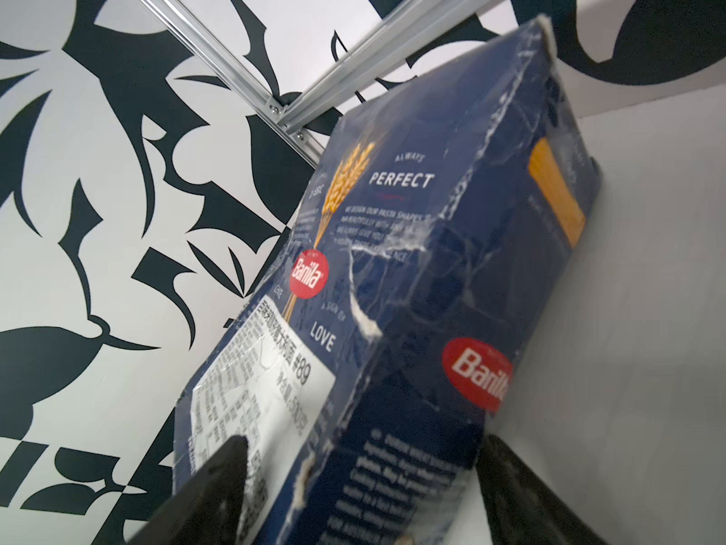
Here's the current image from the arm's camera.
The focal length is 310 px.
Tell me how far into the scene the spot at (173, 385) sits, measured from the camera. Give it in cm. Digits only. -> 56
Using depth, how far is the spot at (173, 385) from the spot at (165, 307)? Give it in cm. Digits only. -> 14
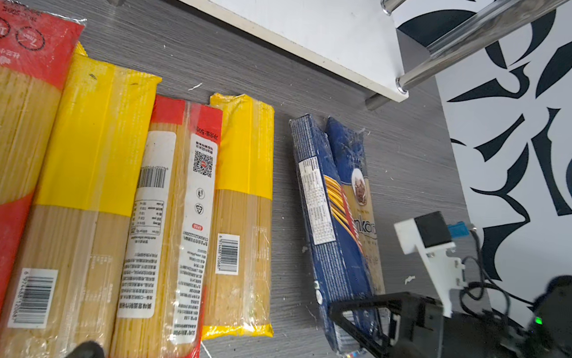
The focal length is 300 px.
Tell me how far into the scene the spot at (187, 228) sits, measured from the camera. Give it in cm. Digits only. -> 27
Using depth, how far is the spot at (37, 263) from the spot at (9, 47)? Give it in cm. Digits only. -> 17
